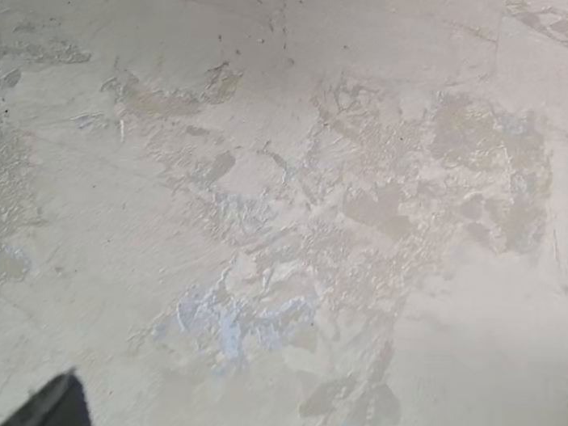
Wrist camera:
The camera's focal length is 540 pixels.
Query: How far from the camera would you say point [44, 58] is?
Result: 0.299 m
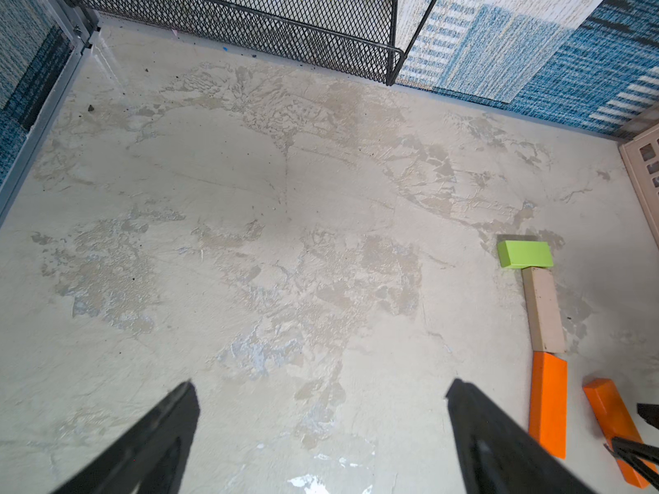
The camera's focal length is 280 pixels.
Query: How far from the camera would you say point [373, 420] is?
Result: 0.263 m
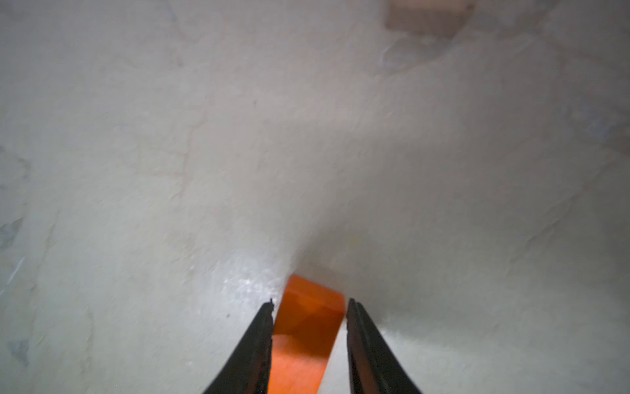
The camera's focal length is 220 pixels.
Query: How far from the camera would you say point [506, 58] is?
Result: 0.094 m
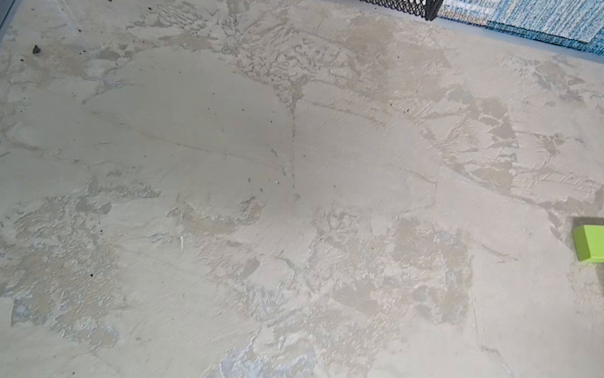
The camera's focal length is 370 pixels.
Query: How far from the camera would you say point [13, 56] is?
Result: 0.359 m
